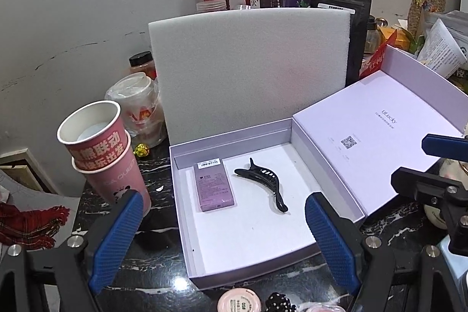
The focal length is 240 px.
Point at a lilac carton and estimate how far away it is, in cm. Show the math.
Position in the image: (214, 186)
Edge pixels: (196, 188), (229, 181)
Apparent span = √((229 - 196)² + (188 - 181)²) = 34 px
True span ≈ 5.1 cm
Depth = focal length × true span / apparent span = 240 × 5.1 / 34 = 36.0 cm
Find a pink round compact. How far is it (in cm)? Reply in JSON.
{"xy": [239, 307], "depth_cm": 20.4}
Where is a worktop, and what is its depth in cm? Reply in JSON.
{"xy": [154, 284], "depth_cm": 25.0}
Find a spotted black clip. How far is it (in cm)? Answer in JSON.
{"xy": [281, 309], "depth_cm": 19.4}
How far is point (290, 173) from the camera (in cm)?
37.2
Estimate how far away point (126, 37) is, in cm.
52.1
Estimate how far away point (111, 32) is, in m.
0.506
